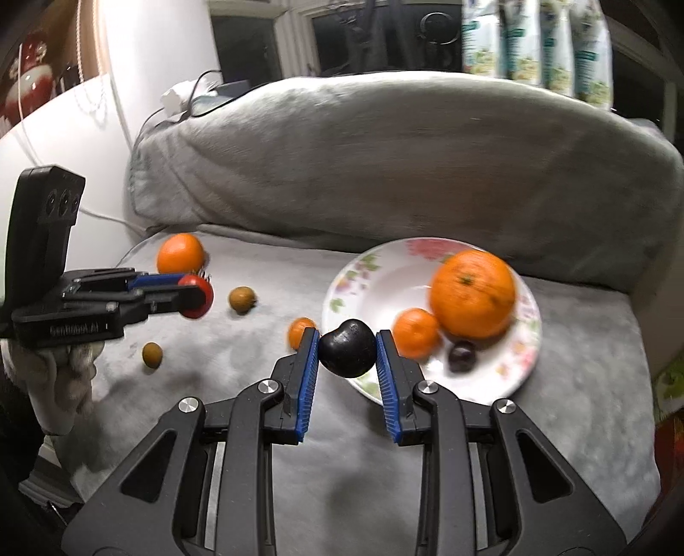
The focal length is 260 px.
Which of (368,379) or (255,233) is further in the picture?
(255,233)

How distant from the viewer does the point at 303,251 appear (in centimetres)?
32.6

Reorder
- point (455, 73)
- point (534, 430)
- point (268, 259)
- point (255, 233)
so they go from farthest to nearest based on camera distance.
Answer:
point (255, 233)
point (268, 259)
point (455, 73)
point (534, 430)

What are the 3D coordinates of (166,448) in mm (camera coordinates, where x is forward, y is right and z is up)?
(47, -48, -48)

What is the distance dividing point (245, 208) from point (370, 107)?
0.214 metres

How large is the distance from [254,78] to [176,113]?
66.3 cm

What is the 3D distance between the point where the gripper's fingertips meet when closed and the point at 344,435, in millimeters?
86

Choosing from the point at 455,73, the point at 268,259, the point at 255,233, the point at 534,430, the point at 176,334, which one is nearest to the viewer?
the point at 534,430

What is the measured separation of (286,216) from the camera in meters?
0.310

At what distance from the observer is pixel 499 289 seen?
164 mm

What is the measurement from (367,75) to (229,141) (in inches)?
6.62

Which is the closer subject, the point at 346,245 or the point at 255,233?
the point at 346,245

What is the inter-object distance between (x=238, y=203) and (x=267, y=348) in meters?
0.203

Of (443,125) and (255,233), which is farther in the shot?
(255,233)

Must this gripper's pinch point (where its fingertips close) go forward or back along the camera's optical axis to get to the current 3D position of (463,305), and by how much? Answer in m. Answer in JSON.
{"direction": "forward", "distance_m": 0.042}

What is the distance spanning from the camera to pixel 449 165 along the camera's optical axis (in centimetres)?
20.3

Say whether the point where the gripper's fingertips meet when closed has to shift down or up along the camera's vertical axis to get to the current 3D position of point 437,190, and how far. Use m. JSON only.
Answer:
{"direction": "up", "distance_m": 0.109}

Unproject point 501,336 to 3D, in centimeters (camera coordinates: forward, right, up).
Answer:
(18.2, 12.8, -5.4)

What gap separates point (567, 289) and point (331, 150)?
0.289 m

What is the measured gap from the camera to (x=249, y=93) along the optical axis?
251 mm

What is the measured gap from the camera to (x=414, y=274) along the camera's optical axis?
0.827 feet

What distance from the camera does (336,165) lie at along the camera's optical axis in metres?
0.236

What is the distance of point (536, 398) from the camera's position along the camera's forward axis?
0.145 m

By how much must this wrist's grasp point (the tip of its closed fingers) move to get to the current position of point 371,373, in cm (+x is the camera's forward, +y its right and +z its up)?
(4.4, 1.8, -3.6)

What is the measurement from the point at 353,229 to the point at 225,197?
185mm

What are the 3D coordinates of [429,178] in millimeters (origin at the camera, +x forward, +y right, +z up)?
(218, 77, 82)

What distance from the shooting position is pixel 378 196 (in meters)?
0.247
